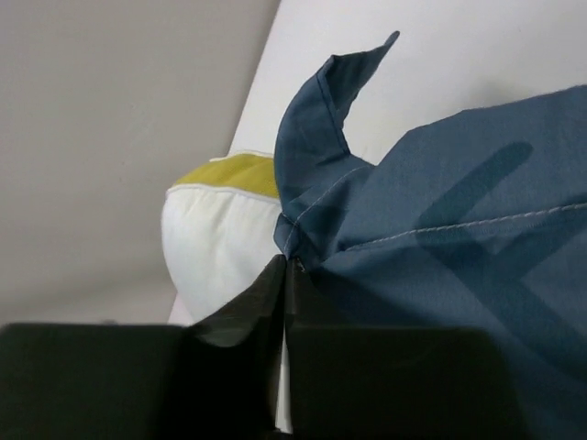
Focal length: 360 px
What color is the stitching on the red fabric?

Blue

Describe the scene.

A dark gripper reaches in from the bottom of the view and touches a piece of blue fabric with a pale line of stitching. Behind it is a white item with a yellow band, and the surface around them is white with a grayish area on the left.

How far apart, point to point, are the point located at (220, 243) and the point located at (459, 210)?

11.1 centimeters

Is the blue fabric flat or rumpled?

Rumpled, with a raised corner

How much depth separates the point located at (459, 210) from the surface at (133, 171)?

45.3 centimeters

